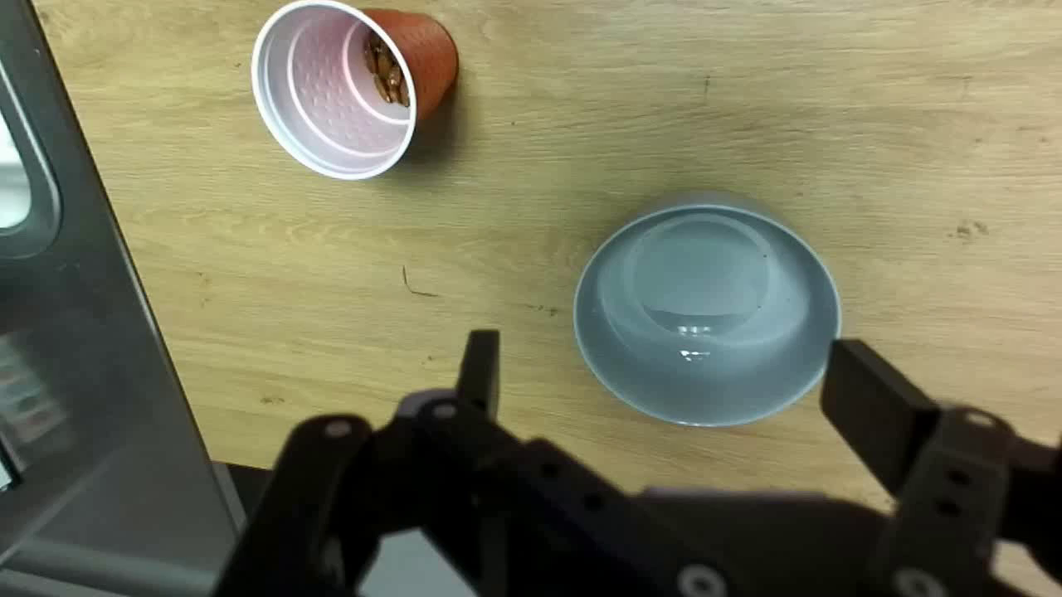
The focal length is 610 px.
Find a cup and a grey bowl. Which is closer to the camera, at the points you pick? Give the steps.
Cup: pixel (344, 131), depth ≈ 39.6 cm
Grey bowl: pixel (706, 309), depth ≈ 47.8 cm
Compare the depths: 39.6 < 47.8
Closer to the camera: cup
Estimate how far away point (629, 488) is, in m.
0.59
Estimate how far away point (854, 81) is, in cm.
38.0
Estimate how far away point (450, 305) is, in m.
0.53
